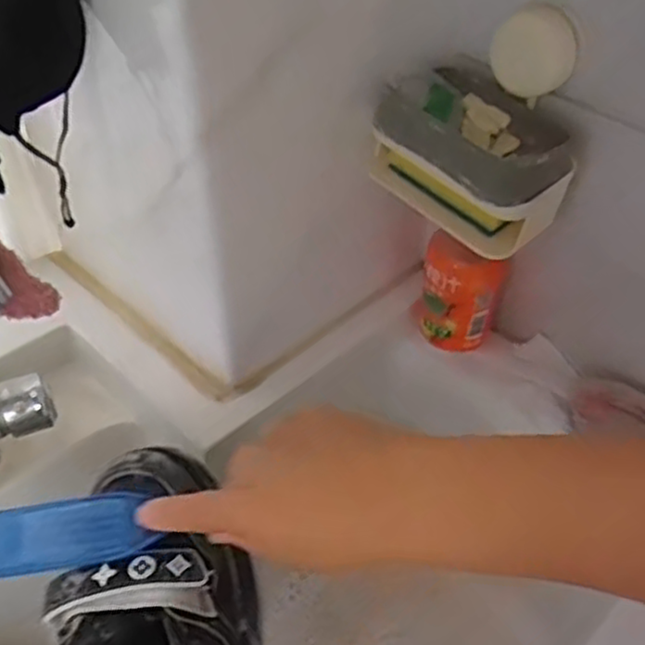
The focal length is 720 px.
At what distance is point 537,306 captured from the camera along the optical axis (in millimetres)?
621

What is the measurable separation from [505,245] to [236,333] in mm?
208

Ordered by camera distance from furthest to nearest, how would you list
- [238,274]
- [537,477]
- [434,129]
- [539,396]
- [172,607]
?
1. [539,396]
2. [238,274]
3. [434,129]
4. [172,607]
5. [537,477]

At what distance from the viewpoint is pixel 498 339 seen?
66.1 cm

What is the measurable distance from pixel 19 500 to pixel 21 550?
0.571ft

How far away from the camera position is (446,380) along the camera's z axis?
64.9 centimetres

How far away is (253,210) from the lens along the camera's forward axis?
512 millimetres

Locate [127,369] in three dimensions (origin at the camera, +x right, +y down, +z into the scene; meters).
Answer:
(-0.162, 0.039, 0.613)

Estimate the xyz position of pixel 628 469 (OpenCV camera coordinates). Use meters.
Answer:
(0.131, 0.063, 0.301)

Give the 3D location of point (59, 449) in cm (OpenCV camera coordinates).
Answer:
(-21.5, 10.5, 60.5)

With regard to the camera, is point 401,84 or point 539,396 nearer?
point 401,84

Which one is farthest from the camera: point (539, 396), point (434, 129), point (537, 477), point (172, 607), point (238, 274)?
point (539, 396)

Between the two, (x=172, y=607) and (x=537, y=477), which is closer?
(x=537, y=477)

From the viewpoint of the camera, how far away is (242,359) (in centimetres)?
56.2

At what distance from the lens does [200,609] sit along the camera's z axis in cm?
41.3

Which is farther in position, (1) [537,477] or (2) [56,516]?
(2) [56,516]

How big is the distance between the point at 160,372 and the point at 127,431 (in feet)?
0.190

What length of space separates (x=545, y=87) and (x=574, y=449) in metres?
0.282

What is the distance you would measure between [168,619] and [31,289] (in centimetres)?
20.0

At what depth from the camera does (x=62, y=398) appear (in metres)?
0.622

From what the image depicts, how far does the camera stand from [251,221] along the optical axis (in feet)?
1.693

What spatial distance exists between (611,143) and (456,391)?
0.251 m

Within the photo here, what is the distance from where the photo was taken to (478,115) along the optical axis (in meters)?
0.523
